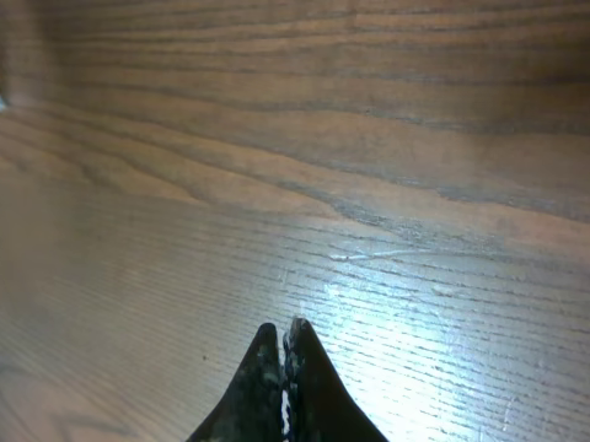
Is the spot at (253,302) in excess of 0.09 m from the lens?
Yes.

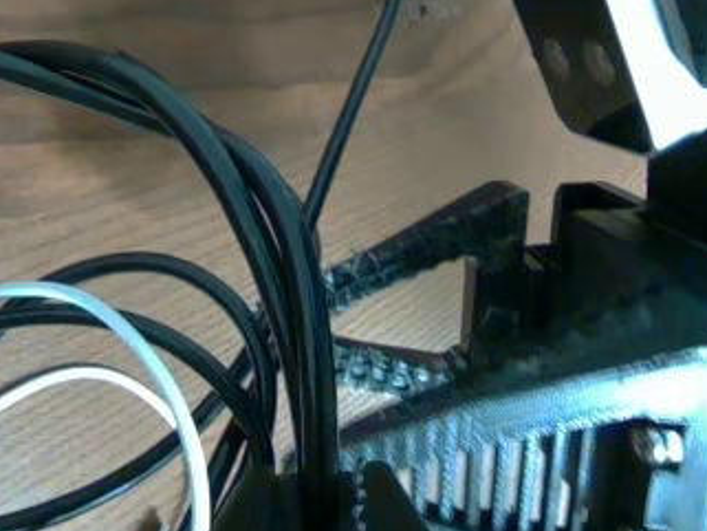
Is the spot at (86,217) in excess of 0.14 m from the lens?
Yes.

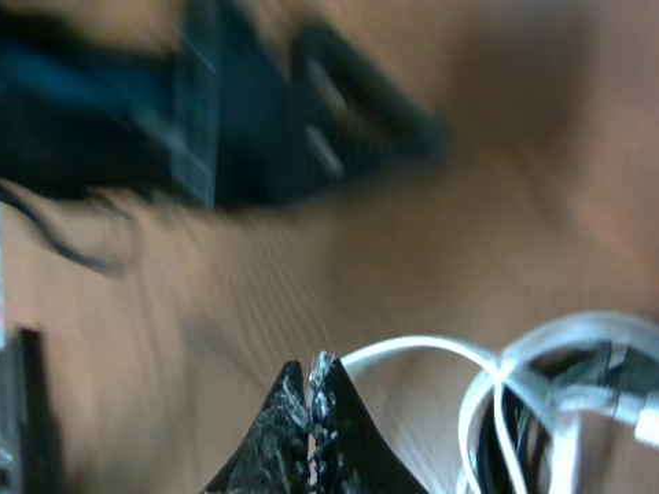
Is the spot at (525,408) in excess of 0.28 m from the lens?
No.

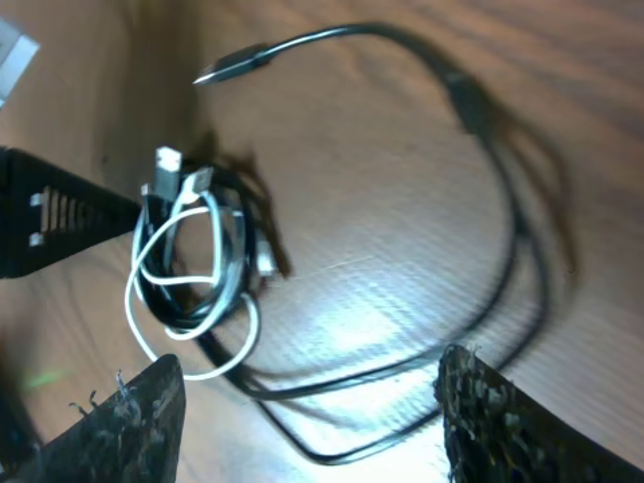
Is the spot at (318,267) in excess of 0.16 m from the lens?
Yes.

